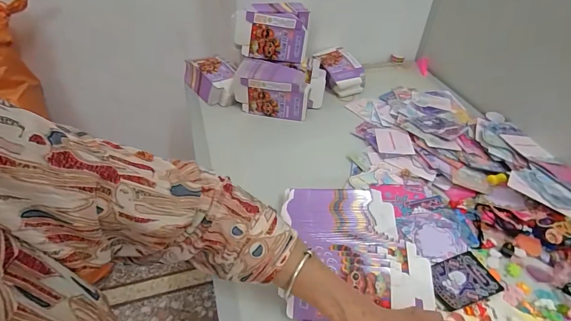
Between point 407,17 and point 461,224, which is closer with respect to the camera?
point 461,224

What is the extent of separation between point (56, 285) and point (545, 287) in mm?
546

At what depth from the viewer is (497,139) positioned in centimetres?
62.3

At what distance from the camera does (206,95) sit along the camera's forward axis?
73.3 centimetres

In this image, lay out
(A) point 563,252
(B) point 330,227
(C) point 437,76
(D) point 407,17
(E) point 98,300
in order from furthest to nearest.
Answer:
(D) point 407,17 → (C) point 437,76 → (A) point 563,252 → (B) point 330,227 → (E) point 98,300

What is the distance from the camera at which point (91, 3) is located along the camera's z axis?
874mm

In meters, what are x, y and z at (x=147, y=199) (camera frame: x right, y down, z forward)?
(-0.113, 0.032, 0.278)

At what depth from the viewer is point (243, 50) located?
0.68 metres

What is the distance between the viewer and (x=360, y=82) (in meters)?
0.79

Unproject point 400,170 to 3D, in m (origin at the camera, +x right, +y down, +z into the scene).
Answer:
(0.199, 0.017, 0.590)

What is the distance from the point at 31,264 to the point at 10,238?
2.4 cm

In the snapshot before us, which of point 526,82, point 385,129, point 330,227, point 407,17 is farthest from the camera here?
point 407,17

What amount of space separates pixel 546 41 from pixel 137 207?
2.729 ft

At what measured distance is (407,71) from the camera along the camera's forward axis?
90.3cm

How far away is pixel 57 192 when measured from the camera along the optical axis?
0.710 ft

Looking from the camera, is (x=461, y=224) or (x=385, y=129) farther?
(x=385, y=129)

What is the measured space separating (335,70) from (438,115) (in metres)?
0.24

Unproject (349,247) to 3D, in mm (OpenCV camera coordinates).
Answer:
(79, 108, 421)

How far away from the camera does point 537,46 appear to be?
716mm

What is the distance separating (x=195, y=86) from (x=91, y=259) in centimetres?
55.2

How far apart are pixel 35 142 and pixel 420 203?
49.6 centimetres

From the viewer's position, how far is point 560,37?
0.68 metres
